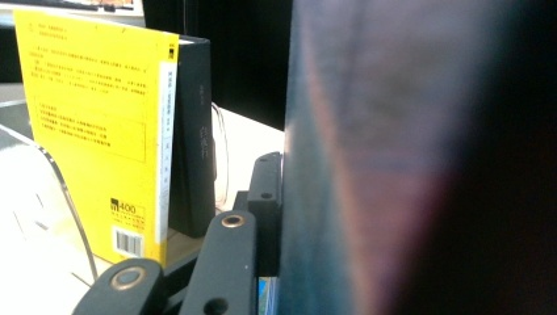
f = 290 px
Calculate the distance from the yellow book at (x=92, y=118) to the black book at (x=199, y=131).

0.088 metres

How far does the yellow book at (x=92, y=118) lie from the point of view of this shot?

0.240 metres

Estimate the distance that separates point (x=30, y=82) and point (x=34, y=24).

0.050 metres

How distant is point (x=41, y=252) from point (x=53, y=121)?

0.140 metres

does the black book at (x=199, y=131) sit further than 0.14 metres away from the lens
Reply YES or NO.

YES

